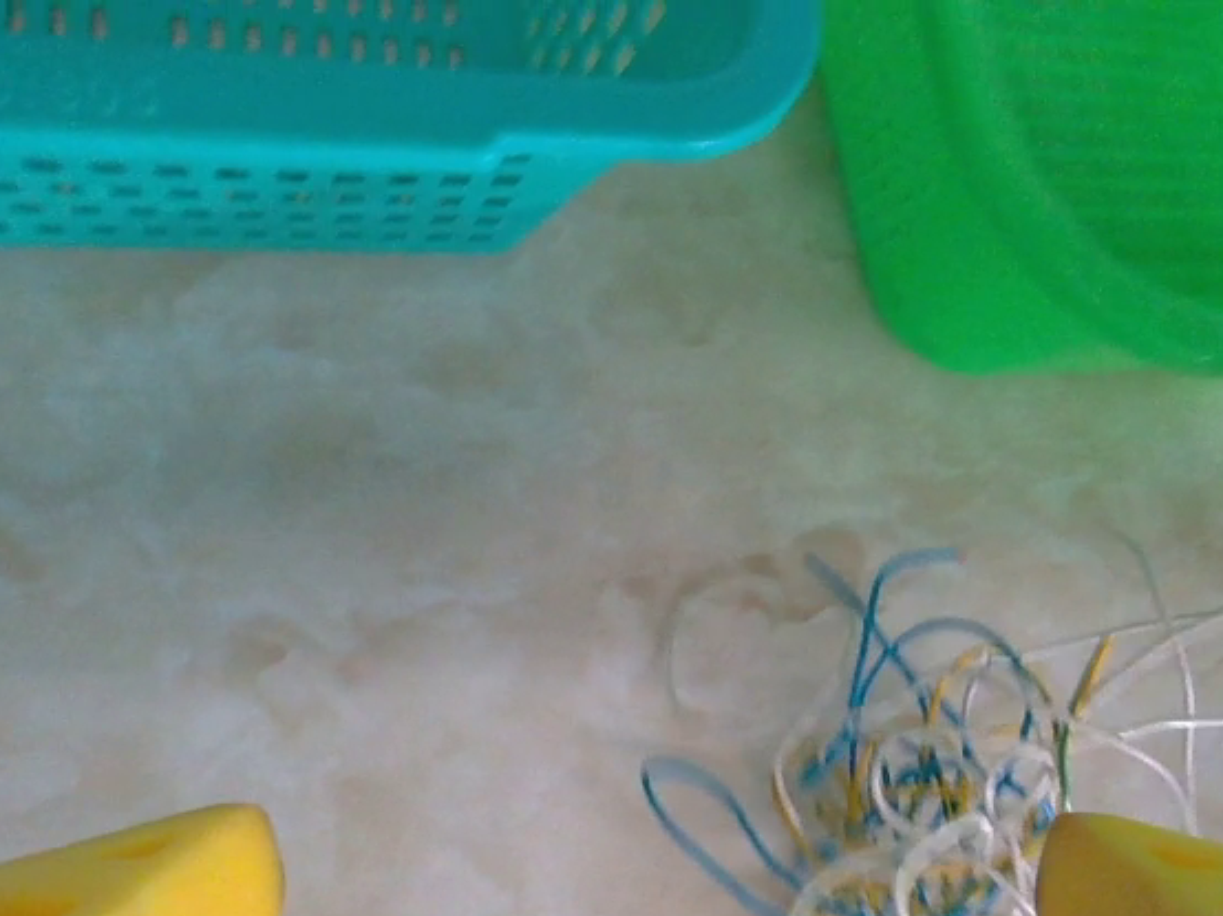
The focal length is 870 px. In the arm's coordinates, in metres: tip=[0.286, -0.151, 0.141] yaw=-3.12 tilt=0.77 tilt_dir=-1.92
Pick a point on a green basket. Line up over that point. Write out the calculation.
Green basket: pixel (1096, 182)
Where the gripper would land: (482, 800)
Gap right in the picture: about 0.208 m
Gap up in the picture: about 0.214 m
Picture right, in the arm's axes = (cos(yaw), sin(yaw)) = (cos(-3.12), sin(-3.12)) = (-1.000, -0.022)
Picture up, in the arm's axes = (-sin(yaw), cos(yaw)) = (0.022, -1.000)
Move = gap right * picture right + gap up * picture up = 0.208 * (-1.000, -0.022) + 0.214 * (0.022, -1.000) = (-0.203, -0.219) m
Target = tip + move = (0.286, -0.151) + (-0.203, -0.219) = (0.083, -0.370) m
Distance to move = sqrt((-0.203)^2 + (-0.219)^2) = 0.299 m
Lined up to begin with (within 0.02 m)? 0.299 >= 0.02, so no
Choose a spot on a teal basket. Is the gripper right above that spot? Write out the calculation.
Teal basket: pixel (124, 122)
Where the gripper would land: (482, 800)
Gap right in the picture: about -0.069 m
Gap up in the picture: about 0.094 m
Picture right, in the arm's axes = (cos(yaw), sin(yaw)) = (cos(-3.12), sin(-3.12)) = (-1.000, -0.022)
Picture up, in the arm's axes = (-sin(yaw), cos(yaw)) = (0.022, -1.000)
Move = gap right * picture right + gap up * picture up = -0.069 * (-1.000, -0.022) + 0.094 * (0.022, -1.000) = (0.071, -0.092) m
Target = tip + move = (0.286, -0.151) + (0.071, -0.092) = (0.357, -0.243) m
Distance to move = sqrt(0.071^2 + (-0.092)^2) = 0.116 m
Lined up (within 0.02 m)? 0.116 >= 0.02, so no
